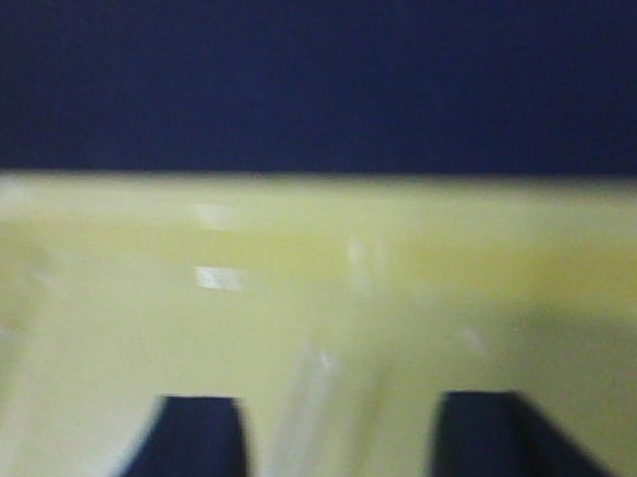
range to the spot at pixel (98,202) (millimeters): 290
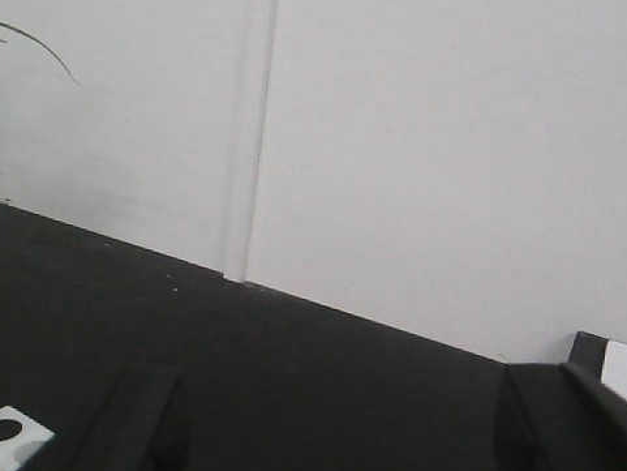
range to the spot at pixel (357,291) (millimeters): 817
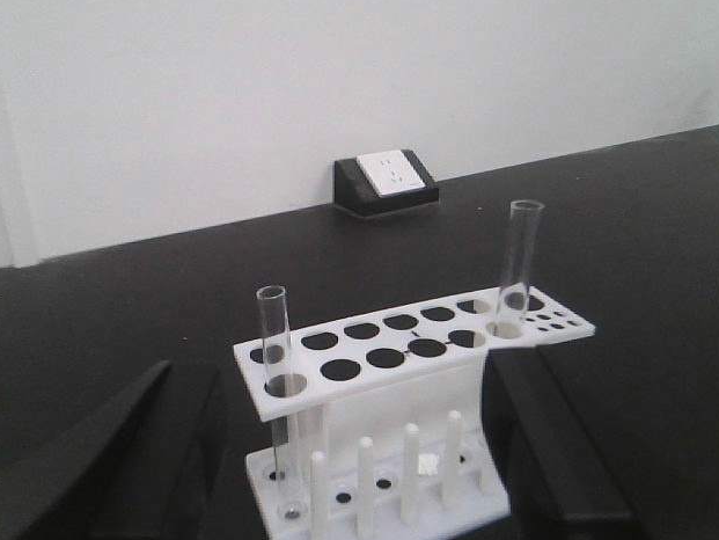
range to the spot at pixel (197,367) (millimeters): 115
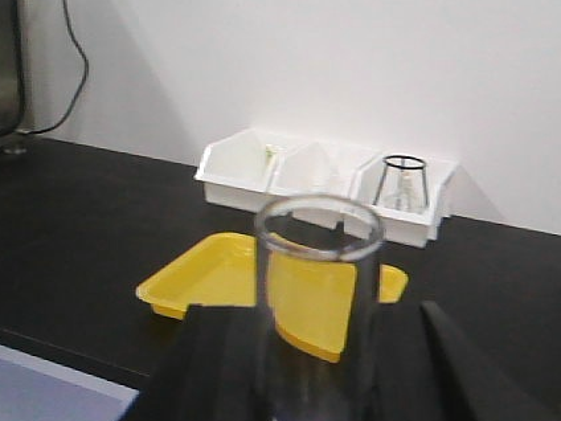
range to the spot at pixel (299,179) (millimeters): 1340
